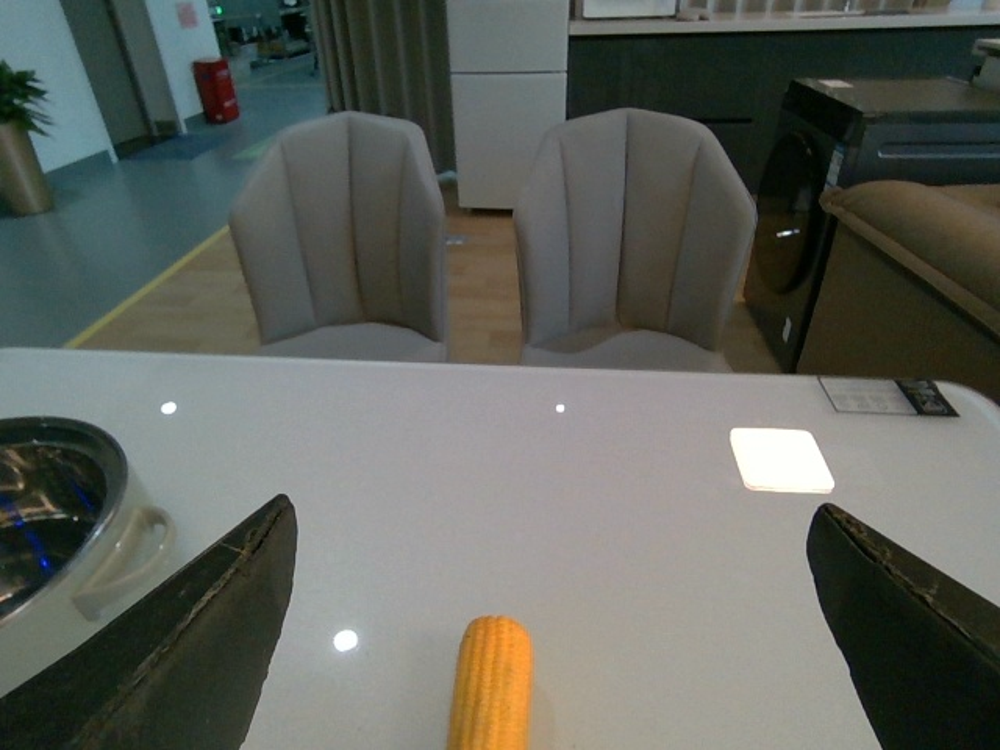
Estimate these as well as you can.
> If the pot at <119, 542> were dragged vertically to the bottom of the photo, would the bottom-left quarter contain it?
yes
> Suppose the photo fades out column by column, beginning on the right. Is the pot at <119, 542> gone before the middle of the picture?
no
